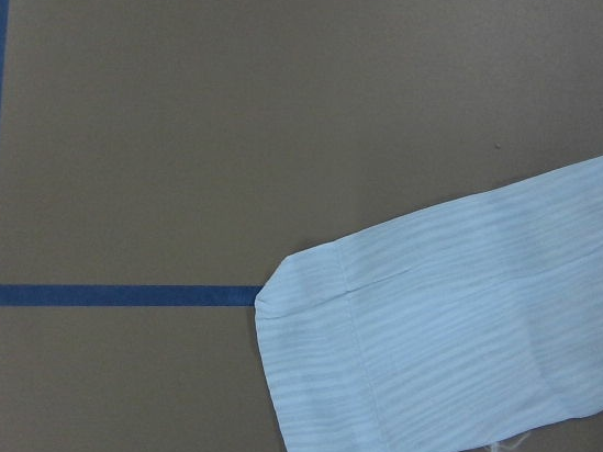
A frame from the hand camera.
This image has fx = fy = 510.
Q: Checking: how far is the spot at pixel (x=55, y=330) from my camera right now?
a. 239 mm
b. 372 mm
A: a
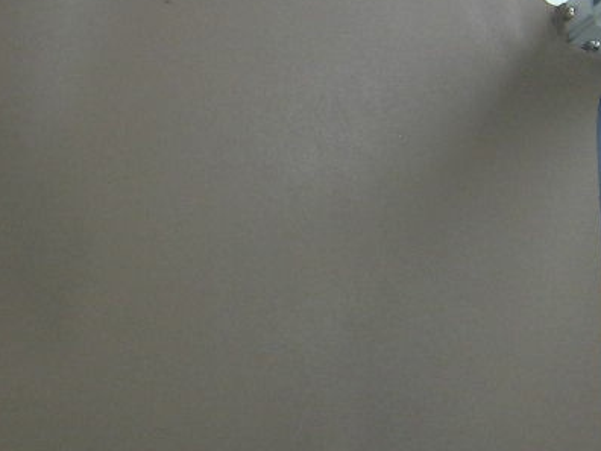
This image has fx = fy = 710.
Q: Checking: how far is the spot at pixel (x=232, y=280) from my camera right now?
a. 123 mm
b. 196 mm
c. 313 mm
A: c
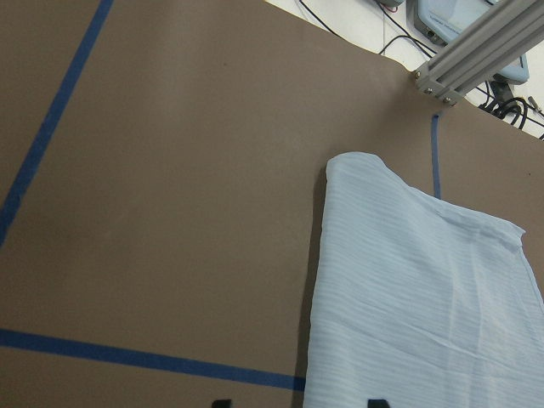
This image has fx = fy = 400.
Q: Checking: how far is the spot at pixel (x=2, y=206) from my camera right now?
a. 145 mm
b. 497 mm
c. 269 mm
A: c
